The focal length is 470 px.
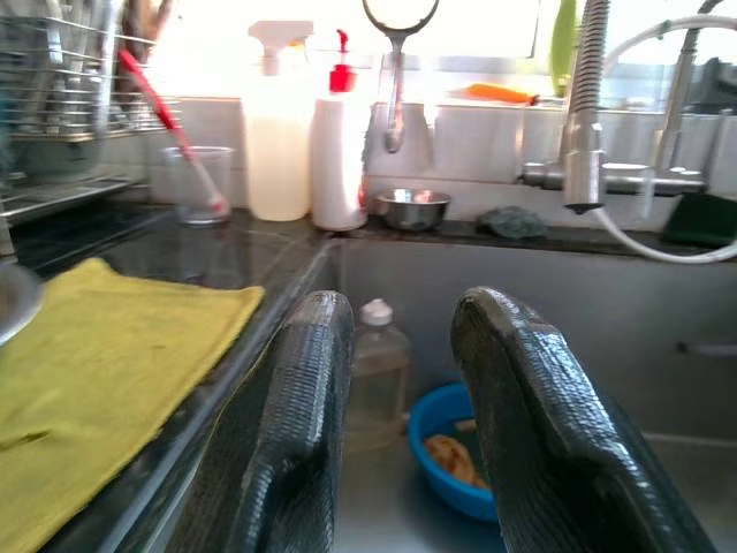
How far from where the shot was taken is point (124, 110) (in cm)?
42.4

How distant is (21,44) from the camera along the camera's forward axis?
358mm

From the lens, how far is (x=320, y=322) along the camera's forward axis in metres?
0.077

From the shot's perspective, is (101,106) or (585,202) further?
(101,106)

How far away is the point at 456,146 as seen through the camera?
520 mm

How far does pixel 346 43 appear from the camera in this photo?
0.452 meters

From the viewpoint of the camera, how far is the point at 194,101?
0.516 m

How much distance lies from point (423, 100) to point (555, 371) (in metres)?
0.489

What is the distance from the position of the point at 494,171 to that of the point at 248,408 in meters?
0.496

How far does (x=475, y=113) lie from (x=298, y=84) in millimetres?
193

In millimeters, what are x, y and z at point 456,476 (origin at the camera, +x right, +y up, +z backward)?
(82, -198, -449)

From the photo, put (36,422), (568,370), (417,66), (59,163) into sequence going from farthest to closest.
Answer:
(417,66) → (59,163) → (36,422) → (568,370)

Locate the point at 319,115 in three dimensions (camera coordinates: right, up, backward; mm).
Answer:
(-53, 157, -458)

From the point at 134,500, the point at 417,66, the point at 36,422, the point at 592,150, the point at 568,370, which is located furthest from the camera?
the point at 417,66

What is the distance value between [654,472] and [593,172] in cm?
26.6

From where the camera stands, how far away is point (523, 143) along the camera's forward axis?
0.495 metres

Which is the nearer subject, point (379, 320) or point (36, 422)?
point (36, 422)

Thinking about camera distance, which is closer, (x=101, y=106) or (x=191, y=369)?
(x=191, y=369)

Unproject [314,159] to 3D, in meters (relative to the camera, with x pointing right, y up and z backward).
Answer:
(-0.060, 0.117, -0.474)

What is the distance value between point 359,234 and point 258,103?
172mm

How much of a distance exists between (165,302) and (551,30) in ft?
1.482

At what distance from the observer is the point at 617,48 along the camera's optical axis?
1.426 feet

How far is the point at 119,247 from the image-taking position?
1.339 feet
